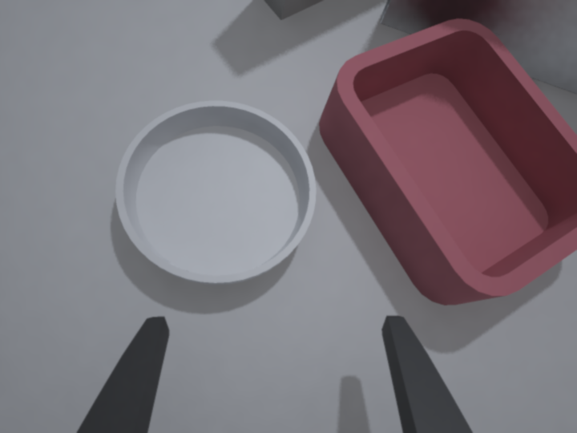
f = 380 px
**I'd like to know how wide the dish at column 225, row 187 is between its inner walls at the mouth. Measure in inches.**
Roughly 3 in

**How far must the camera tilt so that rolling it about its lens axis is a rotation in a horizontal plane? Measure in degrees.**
Roughly 21 degrees

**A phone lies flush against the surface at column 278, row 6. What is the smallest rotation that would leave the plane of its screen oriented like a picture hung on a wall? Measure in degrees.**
Roughly 0 degrees

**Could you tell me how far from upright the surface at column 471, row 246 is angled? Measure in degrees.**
Roughly 90 degrees

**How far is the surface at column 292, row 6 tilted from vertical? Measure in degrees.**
Roughly 0 degrees

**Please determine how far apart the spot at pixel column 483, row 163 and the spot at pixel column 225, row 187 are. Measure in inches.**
Roughly 5 in

